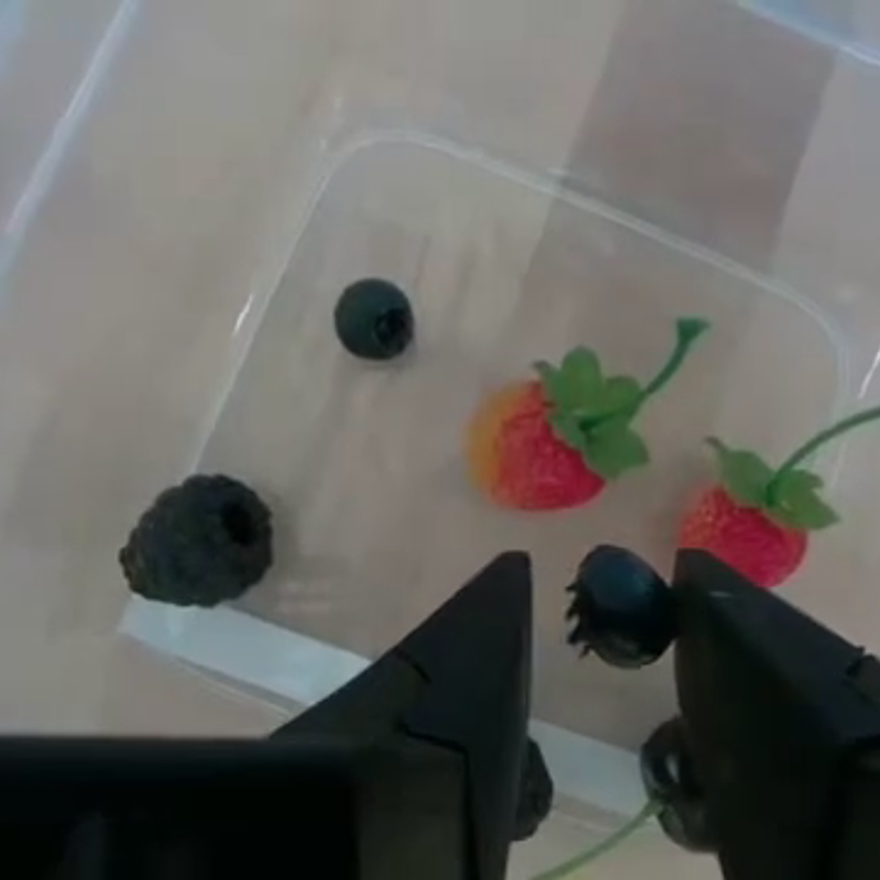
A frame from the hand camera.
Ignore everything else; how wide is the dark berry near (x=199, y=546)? Around 2.5 centimetres.
